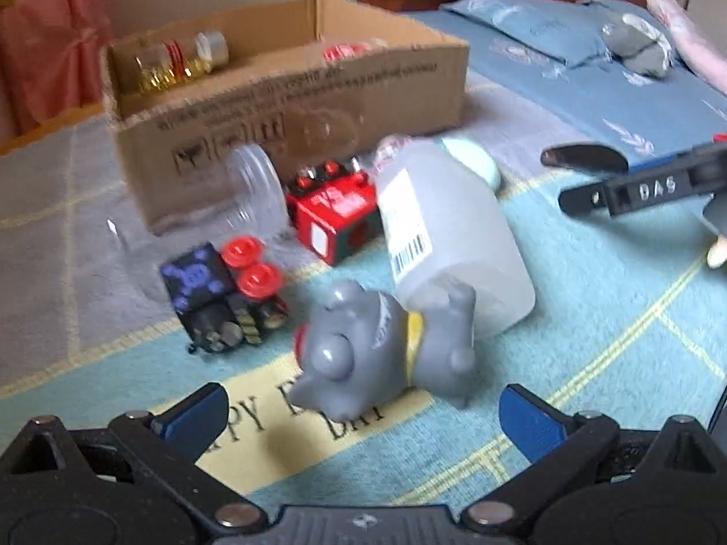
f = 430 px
Input: To put the red lid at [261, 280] where the white plastic bottle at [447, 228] is, should it go right or left in the photo?
Output: right
Input: Would carrying the grey toy figurine to the cardboard box at [287, 92] move it farther from the camera or closer to the camera?
Output: farther
Input: What horizontal direction, left or right, takes the white plastic bottle to the cardboard box at [287, 92] in this picture?
Output: left
